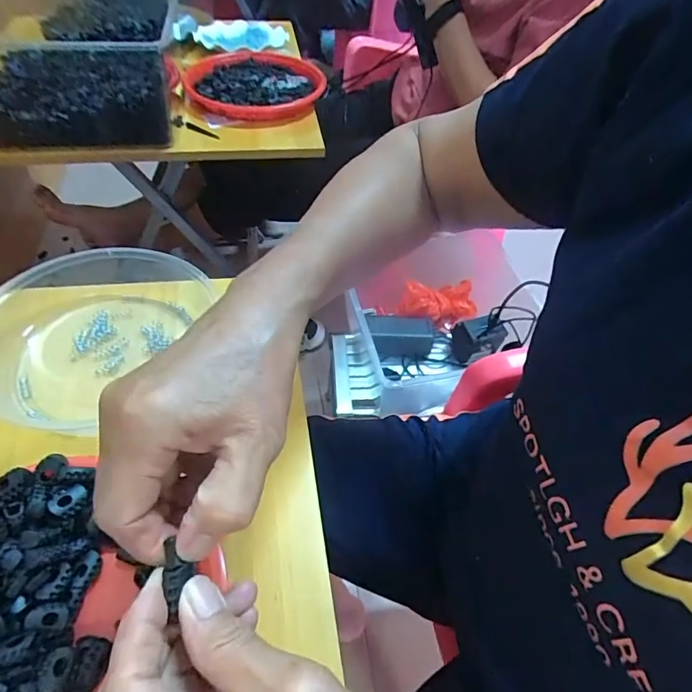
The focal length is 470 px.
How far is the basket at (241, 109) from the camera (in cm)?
87.3
